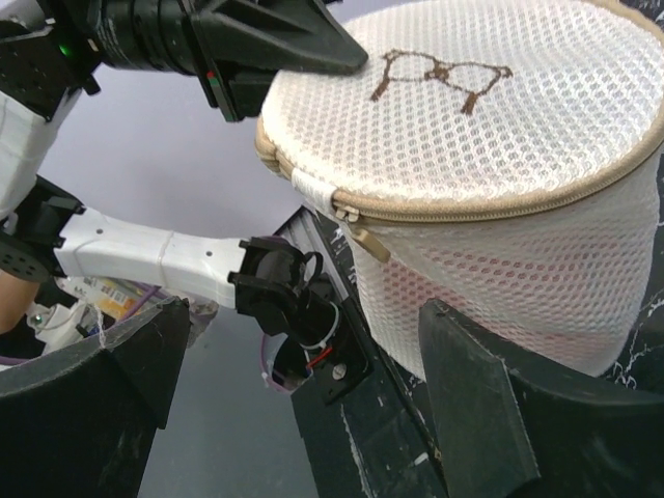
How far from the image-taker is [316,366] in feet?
1.754

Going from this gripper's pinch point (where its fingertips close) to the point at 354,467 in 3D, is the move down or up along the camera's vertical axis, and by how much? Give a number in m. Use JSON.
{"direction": "down", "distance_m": 0.186}

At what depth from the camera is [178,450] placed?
2.112ft

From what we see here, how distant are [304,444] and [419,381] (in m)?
0.150

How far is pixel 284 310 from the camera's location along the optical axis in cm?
47.6

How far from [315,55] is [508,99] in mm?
85

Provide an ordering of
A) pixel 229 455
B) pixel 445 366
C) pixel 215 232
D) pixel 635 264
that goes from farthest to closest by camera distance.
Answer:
1. pixel 215 232
2. pixel 229 455
3. pixel 635 264
4. pixel 445 366

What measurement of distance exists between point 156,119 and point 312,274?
1.087 ft

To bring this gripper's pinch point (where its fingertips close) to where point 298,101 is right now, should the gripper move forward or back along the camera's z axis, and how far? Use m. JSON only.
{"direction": "forward", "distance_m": 0.043}

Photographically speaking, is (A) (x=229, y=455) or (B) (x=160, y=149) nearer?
(A) (x=229, y=455)

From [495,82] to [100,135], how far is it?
63.4 centimetres

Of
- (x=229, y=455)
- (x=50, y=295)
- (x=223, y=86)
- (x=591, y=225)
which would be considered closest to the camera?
(x=591, y=225)

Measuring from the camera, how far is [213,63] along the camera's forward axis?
0.226 metres

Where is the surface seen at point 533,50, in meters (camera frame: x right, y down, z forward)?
(0.083, -0.082, 0.187)

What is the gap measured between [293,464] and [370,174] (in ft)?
1.345

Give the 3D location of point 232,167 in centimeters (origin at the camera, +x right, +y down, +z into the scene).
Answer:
(-16.4, -13.4, 73.8)

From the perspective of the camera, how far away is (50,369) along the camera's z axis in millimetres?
83

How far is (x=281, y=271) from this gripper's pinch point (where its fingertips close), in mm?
332

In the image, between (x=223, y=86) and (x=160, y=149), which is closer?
(x=223, y=86)

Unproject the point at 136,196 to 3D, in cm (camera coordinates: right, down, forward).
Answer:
(-31.4, -8.4, 71.4)

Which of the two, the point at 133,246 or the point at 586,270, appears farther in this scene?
the point at 133,246

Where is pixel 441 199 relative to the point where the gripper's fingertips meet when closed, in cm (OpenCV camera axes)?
(4.5, -3.5, -0.5)

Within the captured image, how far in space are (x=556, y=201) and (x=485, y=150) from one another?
0.030 m

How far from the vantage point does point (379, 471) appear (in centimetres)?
40.0

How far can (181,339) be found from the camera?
5.52 inches

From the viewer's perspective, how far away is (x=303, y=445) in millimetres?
479

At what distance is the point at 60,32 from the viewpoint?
10.73 inches
